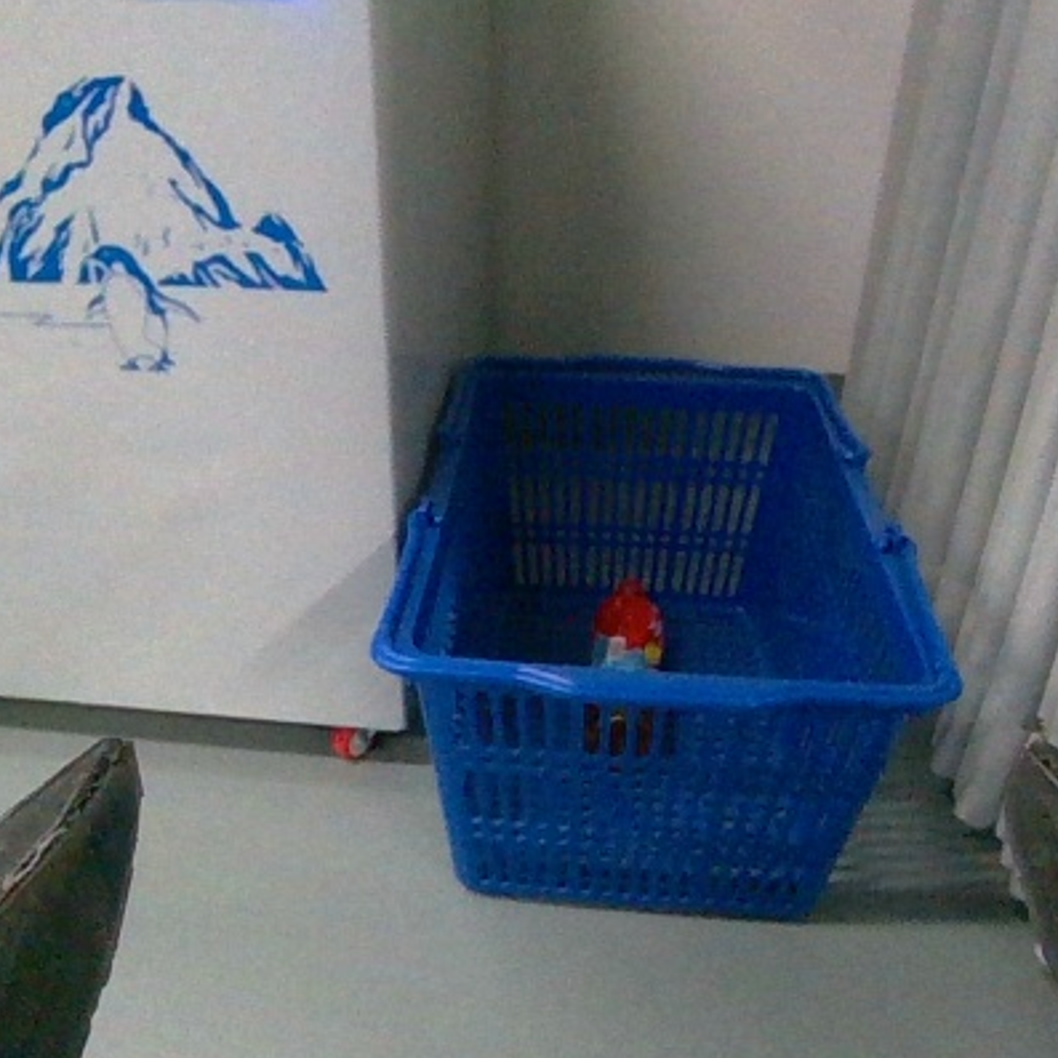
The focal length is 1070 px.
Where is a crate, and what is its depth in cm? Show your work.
Location: (699, 784)
Edges: (384, 614), (950, 657)
Size in pixels = √((950 - 384)² + (657 - 614)²) = 568 px
Actual size ≈ 33.6 cm
Depth = focal length · actual size / size in pixels = 1070 · 33.6 / 568 = 63.3 cm
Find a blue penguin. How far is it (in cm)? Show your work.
Location: (131, 302)
Edges: (88, 273), (168, 347)
Size in pixels = √((168 - 88)² + (347 - 273)²) = 109 px
Actual size ≈ 6.7 cm
Depth = focal length · actual size / size in pixels = 1070 · 6.7 / 109 = 65.8 cm
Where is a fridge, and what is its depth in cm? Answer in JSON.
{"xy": [59, 235], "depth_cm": 66.1}
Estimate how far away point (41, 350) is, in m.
0.708
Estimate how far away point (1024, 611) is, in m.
0.737
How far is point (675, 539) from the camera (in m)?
1.025
